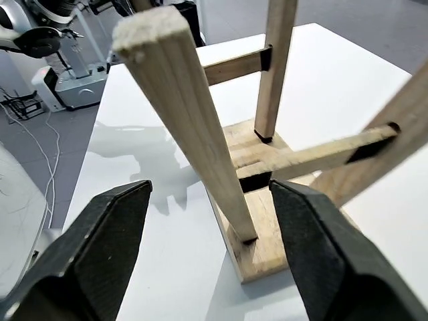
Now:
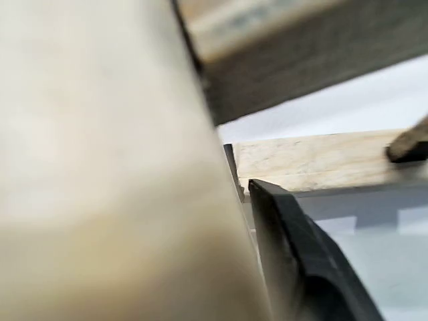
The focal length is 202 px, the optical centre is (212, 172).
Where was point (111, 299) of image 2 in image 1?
out of view
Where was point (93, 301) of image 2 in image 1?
out of view
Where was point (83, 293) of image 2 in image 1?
out of view
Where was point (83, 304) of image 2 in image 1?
out of view
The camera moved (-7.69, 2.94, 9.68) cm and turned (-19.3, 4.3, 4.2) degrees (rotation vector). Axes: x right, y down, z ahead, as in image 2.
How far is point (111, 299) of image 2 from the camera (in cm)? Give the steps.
Match in image 1: out of view, so can't triangulate
Estimated depth ≈ 5.4 cm
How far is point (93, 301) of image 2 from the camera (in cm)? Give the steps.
Match in image 1: out of view, so can't triangulate
Estimated depth ≈ 5.3 cm
